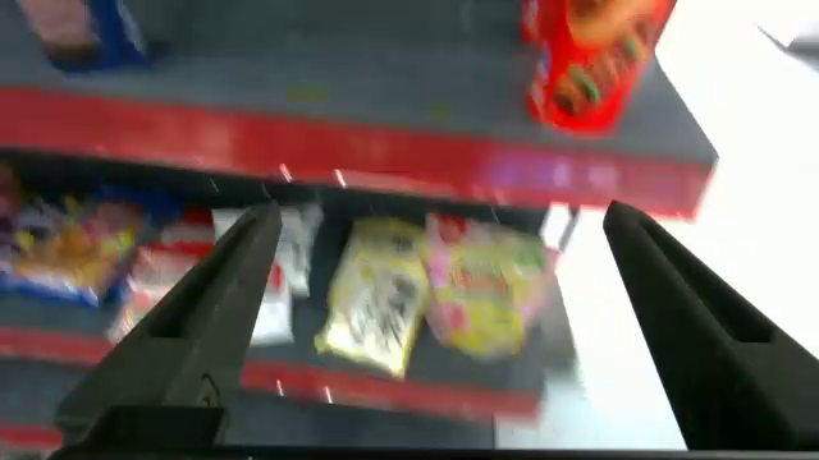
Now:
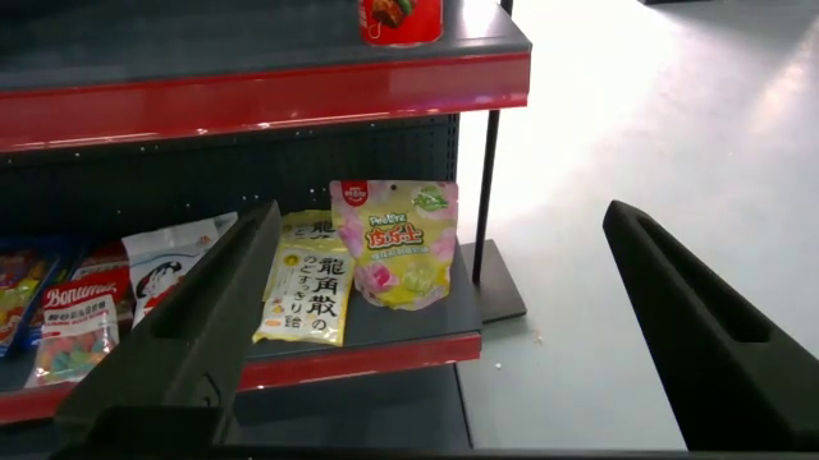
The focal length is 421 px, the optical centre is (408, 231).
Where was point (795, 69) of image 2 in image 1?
out of view
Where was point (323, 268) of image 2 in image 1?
[396, 291]
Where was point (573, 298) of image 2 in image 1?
[631, 364]
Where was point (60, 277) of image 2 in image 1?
[153, 235]
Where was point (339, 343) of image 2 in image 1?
[402, 374]
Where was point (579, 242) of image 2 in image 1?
hidden
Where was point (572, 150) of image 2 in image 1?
hidden
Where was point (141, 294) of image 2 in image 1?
hidden
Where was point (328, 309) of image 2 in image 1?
[395, 336]
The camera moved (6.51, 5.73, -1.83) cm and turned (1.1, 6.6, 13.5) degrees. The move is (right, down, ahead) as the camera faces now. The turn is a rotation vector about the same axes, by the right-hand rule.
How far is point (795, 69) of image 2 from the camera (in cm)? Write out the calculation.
Match in image 1: out of view, so can't triangulate
Depth: about 214.7 cm
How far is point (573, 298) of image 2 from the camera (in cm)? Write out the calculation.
Match in image 1: (631, 364)
Lens distortion: small
With the camera's turn undone = (631, 364) rotated by (-1.1, -6.6, -13.5) degrees = (597, 318)
Disparity in x = 597 - 573 = 24 px
Pixels from centre = 597 - 408 = 189 px
Depth = (focal length * move right - pixels from centre * move ahead) / disparity = (421 * 6.51 - 189 * (-1.83)) / 24 = (2740.71 - (-345.87)) / 24 = 3086.58 / 24 = 128.6 cm
